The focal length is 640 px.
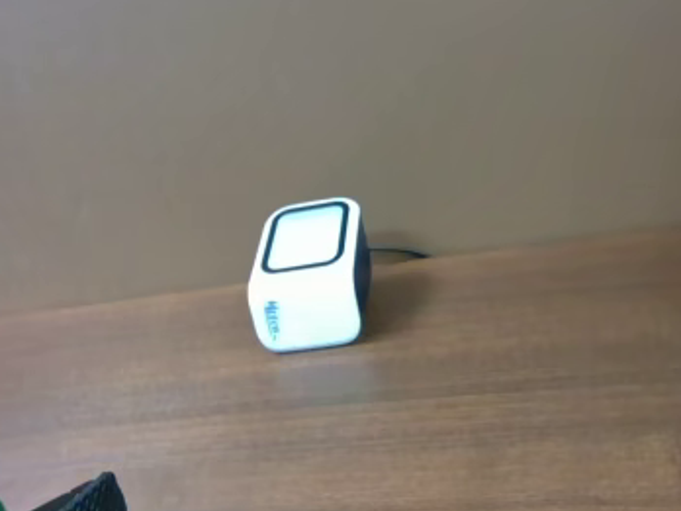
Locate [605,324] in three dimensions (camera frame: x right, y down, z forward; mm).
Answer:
(194, 50, 442)

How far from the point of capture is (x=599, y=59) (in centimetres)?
51.3

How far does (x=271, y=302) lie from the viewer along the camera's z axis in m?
0.513

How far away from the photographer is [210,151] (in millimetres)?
640

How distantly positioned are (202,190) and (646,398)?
1.519ft

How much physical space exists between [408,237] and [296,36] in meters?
0.210

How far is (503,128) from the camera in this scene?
55.9cm

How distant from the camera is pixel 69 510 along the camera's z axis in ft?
0.280

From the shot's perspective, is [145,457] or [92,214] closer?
[145,457]

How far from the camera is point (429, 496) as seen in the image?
34.0 cm

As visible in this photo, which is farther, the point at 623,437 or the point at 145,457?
the point at 145,457

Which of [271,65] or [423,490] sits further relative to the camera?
[271,65]

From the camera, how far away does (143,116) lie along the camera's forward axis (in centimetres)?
64.0

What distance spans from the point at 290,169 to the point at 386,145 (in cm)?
9.8

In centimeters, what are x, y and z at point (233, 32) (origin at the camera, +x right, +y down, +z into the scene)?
(-9.1, -19.6, 58.4)

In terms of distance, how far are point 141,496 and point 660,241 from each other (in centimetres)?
45.5

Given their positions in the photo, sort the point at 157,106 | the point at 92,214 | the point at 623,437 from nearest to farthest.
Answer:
1. the point at 623,437
2. the point at 157,106
3. the point at 92,214

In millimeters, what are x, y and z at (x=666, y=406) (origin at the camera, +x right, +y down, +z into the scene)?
(192, 89, 349)

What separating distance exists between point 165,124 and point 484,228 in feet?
1.052

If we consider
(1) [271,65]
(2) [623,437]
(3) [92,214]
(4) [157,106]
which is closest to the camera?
(2) [623,437]

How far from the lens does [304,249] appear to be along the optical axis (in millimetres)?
536

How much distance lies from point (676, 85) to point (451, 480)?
15.13 inches

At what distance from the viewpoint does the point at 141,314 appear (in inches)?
26.90
